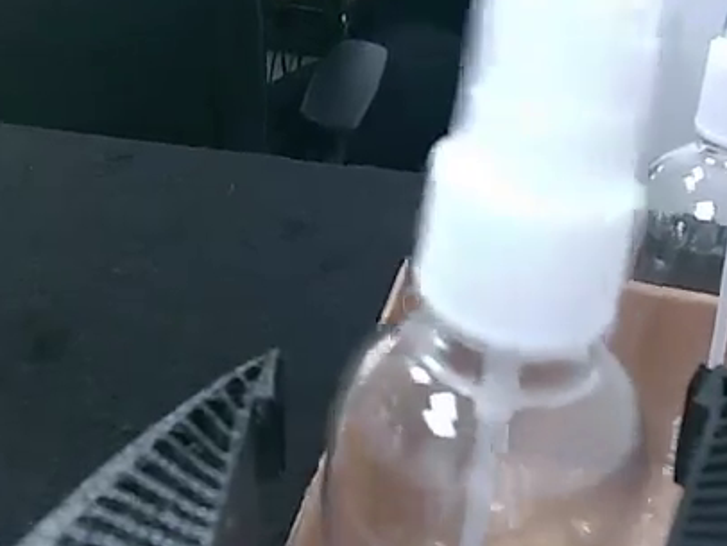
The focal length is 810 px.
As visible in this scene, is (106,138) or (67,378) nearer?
(67,378)

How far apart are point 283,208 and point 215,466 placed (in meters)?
0.195

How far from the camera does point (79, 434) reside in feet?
0.666

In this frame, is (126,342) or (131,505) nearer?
(131,505)

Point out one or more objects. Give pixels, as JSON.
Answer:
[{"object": "capped bottle", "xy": [493, 471]}]

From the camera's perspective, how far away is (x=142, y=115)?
24.02 inches

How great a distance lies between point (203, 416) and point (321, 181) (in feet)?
0.671

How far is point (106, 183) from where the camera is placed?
29.8 cm

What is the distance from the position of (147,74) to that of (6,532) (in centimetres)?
46.3

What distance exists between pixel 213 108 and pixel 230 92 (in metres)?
0.019

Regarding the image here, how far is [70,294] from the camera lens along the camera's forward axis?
24.7 cm

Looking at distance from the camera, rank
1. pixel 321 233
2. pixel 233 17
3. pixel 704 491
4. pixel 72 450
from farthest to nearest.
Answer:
pixel 233 17 → pixel 321 233 → pixel 72 450 → pixel 704 491

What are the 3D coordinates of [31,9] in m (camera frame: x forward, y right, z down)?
(0.572, -0.236, -0.187)

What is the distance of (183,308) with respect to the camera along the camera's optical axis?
24.3 cm

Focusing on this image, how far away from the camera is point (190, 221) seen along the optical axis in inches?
11.06

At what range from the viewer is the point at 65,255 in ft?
0.862

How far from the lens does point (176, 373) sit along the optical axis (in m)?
0.222

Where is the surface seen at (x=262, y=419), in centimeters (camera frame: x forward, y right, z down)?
(11.1, -1.4, 2.0)
